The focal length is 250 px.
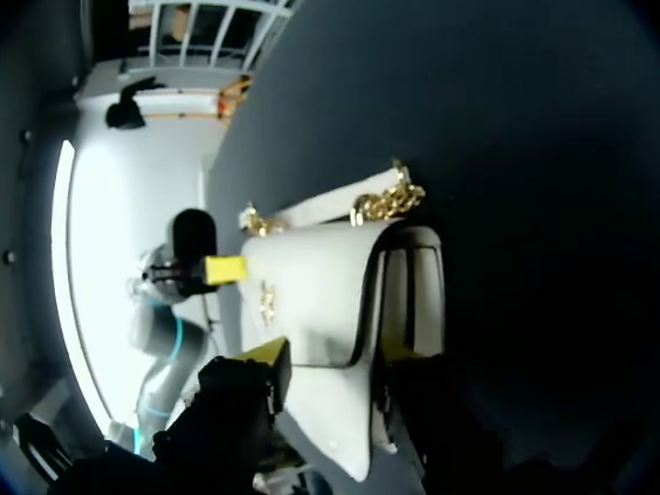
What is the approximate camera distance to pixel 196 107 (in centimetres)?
239.5

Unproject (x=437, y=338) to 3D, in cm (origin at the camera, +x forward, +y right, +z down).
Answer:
(10.0, 4.9, 4.1)

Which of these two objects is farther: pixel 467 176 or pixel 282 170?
pixel 282 170

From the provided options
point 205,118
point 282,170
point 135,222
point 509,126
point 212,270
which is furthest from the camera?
point 205,118

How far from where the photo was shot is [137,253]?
2.017 metres

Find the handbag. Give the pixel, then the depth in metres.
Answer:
(316,270), 0.106 metres

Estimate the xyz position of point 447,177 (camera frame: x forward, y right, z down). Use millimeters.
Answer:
(108, 57, -34)

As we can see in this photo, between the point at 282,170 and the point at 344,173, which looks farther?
the point at 282,170

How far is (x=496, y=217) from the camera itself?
0.090 metres

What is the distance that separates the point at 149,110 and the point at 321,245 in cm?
329.6

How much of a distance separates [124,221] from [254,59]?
2.599 m

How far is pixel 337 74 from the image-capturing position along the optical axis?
0.167 meters

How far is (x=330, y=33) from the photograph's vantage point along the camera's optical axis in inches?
6.54

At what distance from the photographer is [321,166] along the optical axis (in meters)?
0.200

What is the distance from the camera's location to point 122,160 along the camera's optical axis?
188.6 centimetres

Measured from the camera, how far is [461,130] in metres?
0.097

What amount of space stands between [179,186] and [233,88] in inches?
53.76

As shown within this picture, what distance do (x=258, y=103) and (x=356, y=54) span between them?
0.789 feet

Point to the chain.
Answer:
(386, 201)
